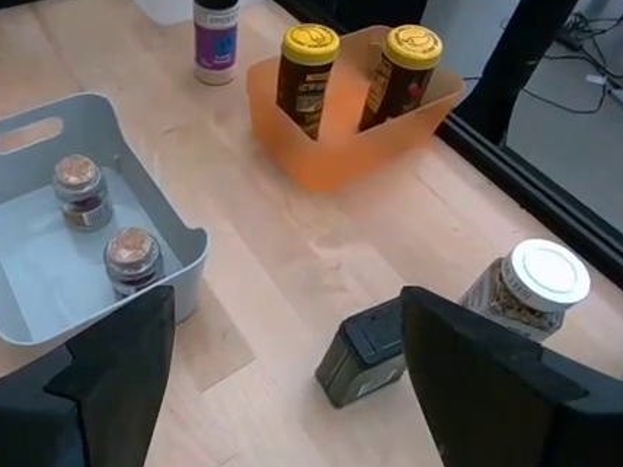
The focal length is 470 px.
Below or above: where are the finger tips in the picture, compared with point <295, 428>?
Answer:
above
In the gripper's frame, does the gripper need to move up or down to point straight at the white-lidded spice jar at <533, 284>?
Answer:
down
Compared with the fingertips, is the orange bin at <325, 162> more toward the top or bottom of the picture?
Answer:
top
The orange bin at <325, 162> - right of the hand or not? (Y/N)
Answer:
Y
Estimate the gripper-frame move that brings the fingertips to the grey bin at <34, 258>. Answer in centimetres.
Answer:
left by 18.0 / down by 10.5 / forward by 24.9
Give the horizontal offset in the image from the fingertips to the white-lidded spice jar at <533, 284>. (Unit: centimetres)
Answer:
right by 15.6
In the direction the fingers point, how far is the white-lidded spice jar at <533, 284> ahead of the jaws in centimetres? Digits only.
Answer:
14.3
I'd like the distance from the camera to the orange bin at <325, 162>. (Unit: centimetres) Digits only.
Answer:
40.5
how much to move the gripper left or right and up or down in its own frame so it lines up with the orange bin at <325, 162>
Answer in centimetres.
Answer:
right by 6.0 / down by 3.9
